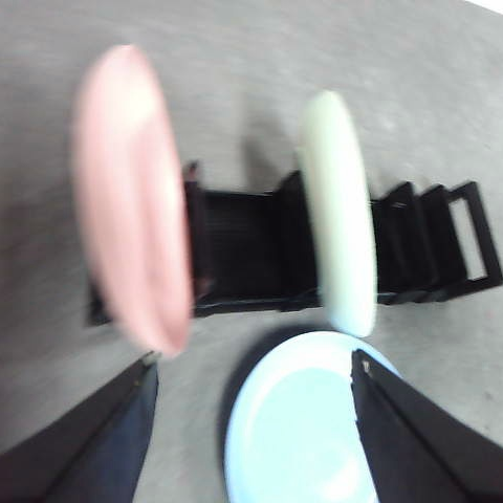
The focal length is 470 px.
> In the actual world, the green plate at 341,204 is how far from the blue plate at 300,420?
210 mm
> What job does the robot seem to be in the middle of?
It seems to be putting plates into a black dish rack.
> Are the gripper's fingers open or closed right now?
The gripper is open, with a wide gap between its two fingers.
> how big is the green plate at 341,204 lengthwise
182 mm
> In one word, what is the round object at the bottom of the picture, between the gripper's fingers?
Plate
